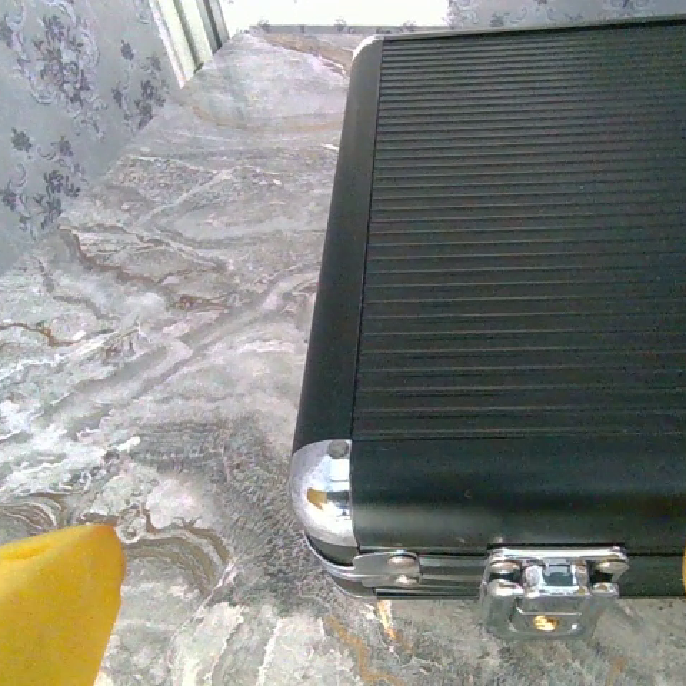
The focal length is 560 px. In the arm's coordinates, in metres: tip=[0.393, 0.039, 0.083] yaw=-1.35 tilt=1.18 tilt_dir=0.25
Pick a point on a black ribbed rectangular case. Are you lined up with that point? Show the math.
Black ribbed rectangular case: pixel (576, 343)
Where the gripper would land if lowered vertically: (414, 656)
Offset right in the image ≈ 0.038 m
Offset up in the image ≈ 0.045 m
Image right, in the arm's axes = (cos(yaw), sin(yaw)) = (cos(-1.35), sin(-1.35)) = (0.219, -0.976)
Image up, in the arm's axes = (-sin(yaw), cos(yaw)) = (0.976, 0.219)
Move = offset right * image right + offset up * image up = 0.038 * (0.219, -0.976) + 0.045 * (0.976, 0.219) = (0.052, -0.027) m
New position = tip + move = (0.393, 0.039) + (0.052, -0.027) = (0.445, 0.012) m
Length of the move = sqrt(0.052^2 + (-0.027)^2) = 0.059 m
Lined up (within 0.02 m)? 0.059 >= 0.02, so no
